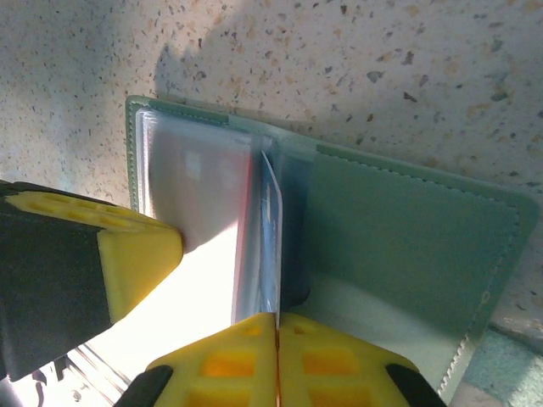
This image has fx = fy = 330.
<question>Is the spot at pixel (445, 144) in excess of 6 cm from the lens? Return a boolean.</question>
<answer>true</answer>
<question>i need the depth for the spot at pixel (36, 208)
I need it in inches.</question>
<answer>4.6 in</answer>
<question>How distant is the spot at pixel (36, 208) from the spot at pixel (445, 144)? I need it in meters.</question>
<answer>0.134 m</answer>
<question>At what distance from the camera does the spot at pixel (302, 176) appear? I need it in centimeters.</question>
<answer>11.3 cm</answer>
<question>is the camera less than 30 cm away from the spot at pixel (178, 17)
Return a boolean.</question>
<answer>true</answer>
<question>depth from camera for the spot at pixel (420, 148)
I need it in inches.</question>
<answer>3.7 in</answer>
